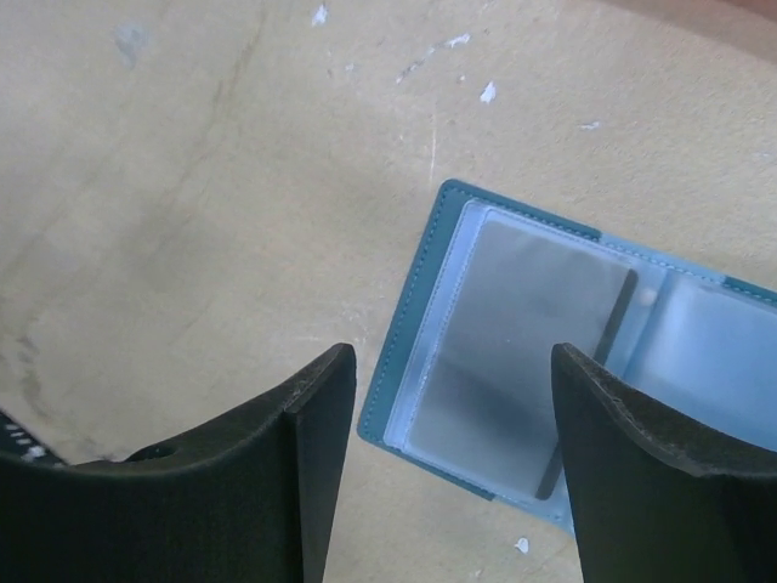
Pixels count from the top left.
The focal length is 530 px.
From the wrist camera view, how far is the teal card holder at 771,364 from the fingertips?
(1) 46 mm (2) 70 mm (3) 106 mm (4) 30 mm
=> 3
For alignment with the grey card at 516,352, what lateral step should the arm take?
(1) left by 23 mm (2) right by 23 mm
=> 2
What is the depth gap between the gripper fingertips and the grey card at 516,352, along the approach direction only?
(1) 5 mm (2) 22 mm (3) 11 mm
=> 2
